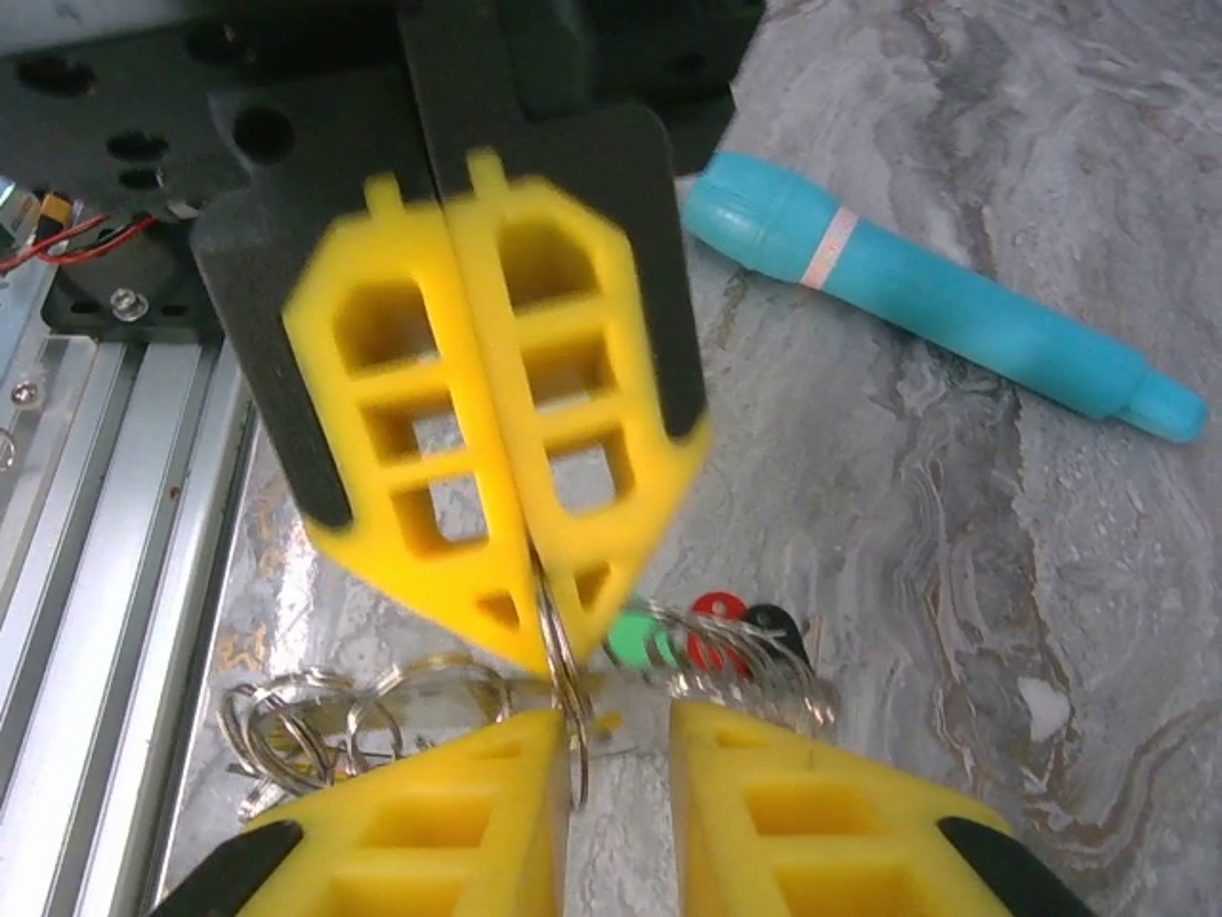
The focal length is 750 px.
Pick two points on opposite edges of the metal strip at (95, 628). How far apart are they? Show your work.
True span: about 2.9 cm
Opposite edges: (63, 620), (142, 642)
Apparent span = sqrt((142 - 63)^2 + (642 - 620)^2) = 82 px
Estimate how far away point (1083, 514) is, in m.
0.302
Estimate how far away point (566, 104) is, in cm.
7.9
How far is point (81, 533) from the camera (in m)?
0.267
